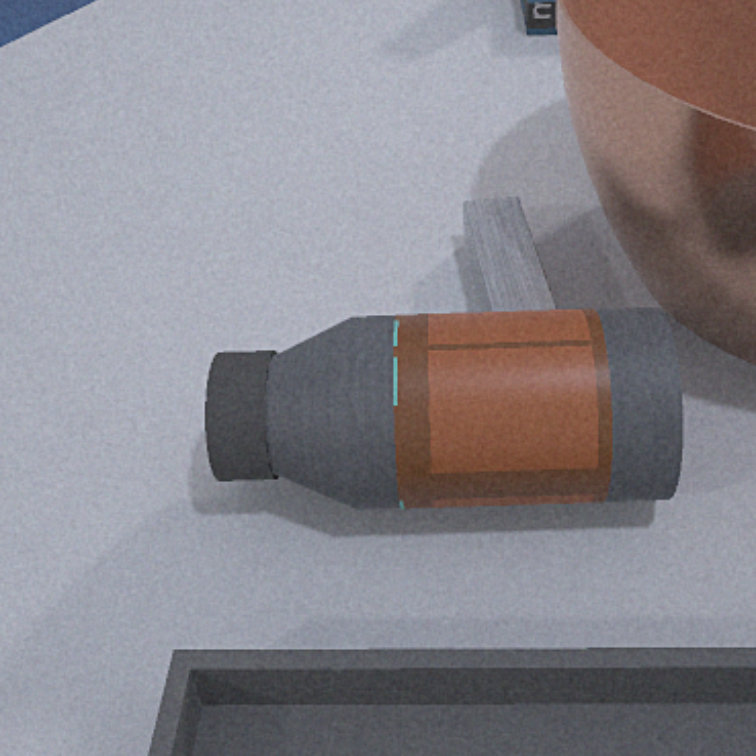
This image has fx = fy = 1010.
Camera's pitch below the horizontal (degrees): 44
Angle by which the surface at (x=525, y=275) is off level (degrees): 0
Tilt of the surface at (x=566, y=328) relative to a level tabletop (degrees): 6
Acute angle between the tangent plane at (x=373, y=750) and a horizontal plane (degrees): 0
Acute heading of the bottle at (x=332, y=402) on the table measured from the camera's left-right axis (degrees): 2
